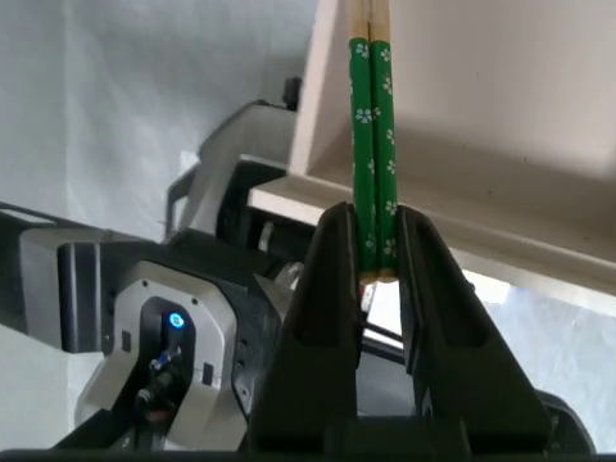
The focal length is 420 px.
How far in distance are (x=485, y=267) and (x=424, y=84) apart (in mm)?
261

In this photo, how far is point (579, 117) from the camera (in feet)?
1.469

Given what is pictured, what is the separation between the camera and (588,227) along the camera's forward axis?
0.464 m

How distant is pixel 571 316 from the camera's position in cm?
82.4

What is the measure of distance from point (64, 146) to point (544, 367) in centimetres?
134.6

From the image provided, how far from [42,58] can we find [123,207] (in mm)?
412

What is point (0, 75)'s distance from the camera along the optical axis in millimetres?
1013

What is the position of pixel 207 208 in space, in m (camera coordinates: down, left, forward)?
(-0.042, 0.184, 0.796)

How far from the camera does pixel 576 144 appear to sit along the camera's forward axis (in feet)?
1.501

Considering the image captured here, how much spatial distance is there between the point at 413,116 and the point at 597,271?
0.909 feet

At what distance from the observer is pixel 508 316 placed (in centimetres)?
87.3

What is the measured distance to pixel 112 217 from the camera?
1.274 m

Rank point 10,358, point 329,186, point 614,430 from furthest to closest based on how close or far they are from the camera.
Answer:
point 10,358
point 614,430
point 329,186

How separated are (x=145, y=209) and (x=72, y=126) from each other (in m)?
0.303

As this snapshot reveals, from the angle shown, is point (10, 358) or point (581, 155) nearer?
point (581, 155)

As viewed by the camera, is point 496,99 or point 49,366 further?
point 49,366

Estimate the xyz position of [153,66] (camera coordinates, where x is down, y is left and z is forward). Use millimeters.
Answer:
(-400, 371, 1044)

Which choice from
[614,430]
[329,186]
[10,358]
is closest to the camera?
[329,186]

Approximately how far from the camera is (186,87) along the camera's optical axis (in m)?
1.026

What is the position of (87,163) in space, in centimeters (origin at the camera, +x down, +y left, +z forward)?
(-19.1, 61.7, 123.5)

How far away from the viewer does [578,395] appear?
0.881 m

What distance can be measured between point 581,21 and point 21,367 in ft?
5.038

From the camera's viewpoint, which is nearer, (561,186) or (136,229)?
(561,186)
